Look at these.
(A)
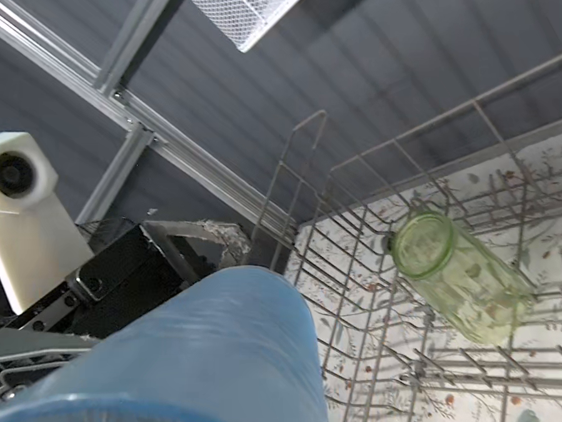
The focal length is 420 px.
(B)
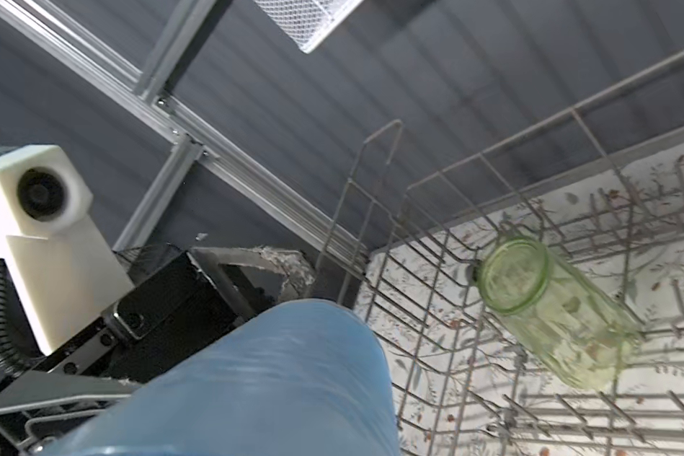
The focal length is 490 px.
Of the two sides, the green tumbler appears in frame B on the right.
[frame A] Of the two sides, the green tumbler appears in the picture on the right.
